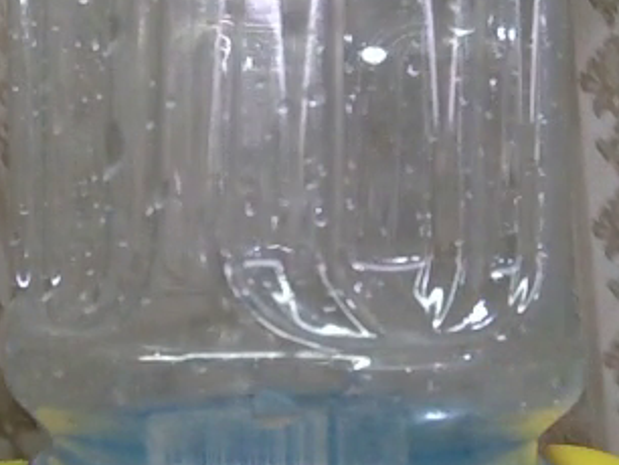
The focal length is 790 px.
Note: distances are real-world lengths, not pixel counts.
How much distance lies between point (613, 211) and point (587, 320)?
0.11 m

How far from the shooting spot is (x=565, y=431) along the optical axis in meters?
0.78

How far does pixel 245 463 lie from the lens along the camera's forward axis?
0.234 ft

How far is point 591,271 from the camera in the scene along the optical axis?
0.74 metres

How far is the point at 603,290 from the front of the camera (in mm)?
747

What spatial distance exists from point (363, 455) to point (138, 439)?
0.02 metres

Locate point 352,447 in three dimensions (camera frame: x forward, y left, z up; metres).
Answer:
(0.073, -0.004, -0.020)

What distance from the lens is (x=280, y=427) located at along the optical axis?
0.07m

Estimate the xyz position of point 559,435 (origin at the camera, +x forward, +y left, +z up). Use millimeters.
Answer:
(777, -240, -196)

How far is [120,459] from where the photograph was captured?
74mm

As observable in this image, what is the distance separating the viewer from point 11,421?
0.62 m

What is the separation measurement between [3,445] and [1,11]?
0.34 meters

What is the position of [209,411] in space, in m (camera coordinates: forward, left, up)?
(0.073, 0.009, -0.017)

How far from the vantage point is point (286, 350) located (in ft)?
0.25

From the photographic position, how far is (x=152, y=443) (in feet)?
0.24
